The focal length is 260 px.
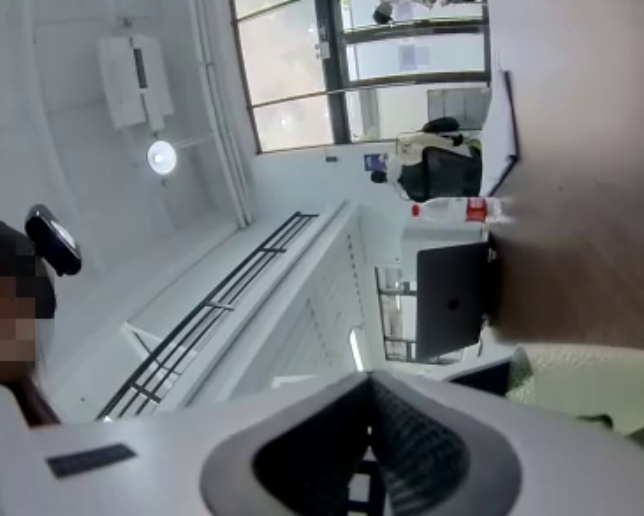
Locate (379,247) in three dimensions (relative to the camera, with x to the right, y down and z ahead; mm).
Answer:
(1050, -190, 4803)

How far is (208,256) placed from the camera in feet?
15.415

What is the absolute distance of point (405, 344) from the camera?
19.674 ft

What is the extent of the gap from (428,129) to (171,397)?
3.941 m

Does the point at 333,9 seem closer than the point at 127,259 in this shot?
Yes

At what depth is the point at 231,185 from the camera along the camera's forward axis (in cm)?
493.6

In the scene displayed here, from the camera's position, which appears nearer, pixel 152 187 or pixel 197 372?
pixel 197 372

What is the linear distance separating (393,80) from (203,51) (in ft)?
10.783

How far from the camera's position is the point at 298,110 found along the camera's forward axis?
4.329 meters

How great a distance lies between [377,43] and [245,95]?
2.618m

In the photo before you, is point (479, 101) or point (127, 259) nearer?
point (479, 101)

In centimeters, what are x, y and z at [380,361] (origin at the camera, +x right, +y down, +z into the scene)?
(146.6, 273.1, 657.3)

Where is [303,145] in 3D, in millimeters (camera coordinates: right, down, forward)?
(-384, -2048, 4640)

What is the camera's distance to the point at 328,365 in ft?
14.027

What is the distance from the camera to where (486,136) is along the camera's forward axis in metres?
0.606

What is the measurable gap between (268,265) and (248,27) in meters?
4.193

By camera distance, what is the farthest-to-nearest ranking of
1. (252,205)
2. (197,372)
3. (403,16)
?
(252,205)
(403,16)
(197,372)

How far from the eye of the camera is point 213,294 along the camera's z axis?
3498 millimetres

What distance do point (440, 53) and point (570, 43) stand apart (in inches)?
166.07

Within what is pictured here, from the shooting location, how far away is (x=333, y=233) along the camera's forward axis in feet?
12.344

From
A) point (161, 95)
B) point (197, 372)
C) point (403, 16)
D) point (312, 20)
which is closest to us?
point (197, 372)

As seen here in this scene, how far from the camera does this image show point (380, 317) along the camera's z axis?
5.801 meters

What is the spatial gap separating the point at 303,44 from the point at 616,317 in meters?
5.041
